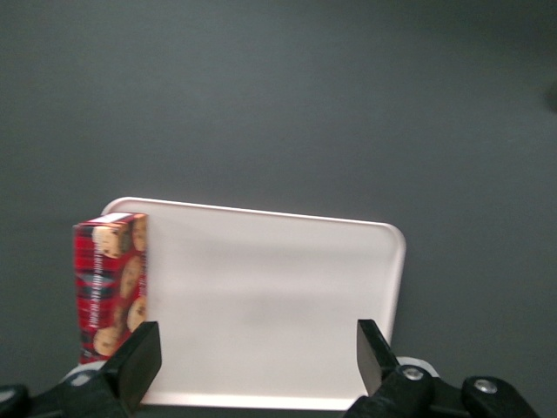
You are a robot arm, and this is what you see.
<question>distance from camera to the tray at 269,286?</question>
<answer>42 centimeters</answer>
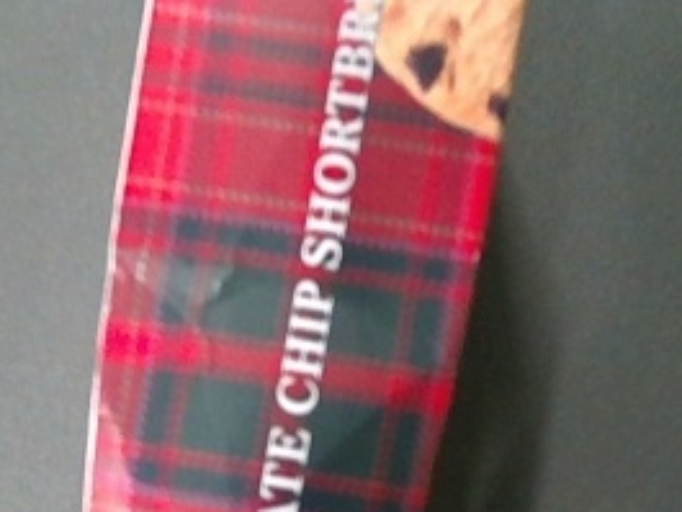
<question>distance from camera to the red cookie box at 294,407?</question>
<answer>12 centimeters</answer>
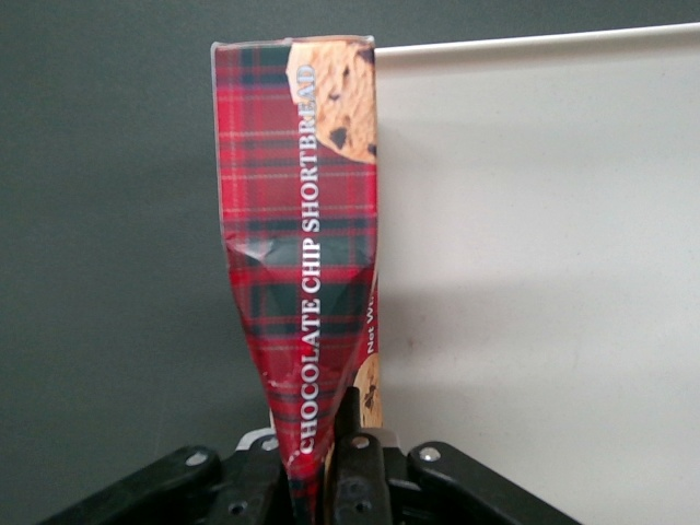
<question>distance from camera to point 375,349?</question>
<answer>16 centimeters</answer>
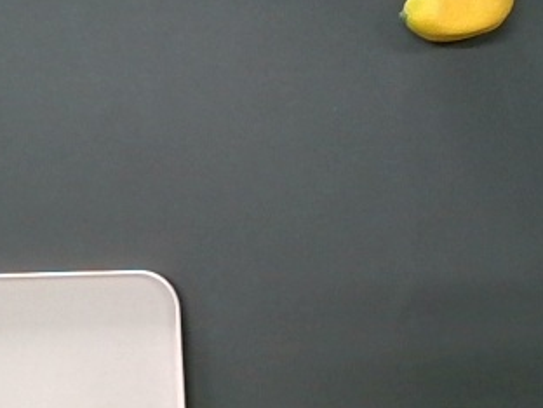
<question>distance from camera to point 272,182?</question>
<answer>55 centimeters</answer>
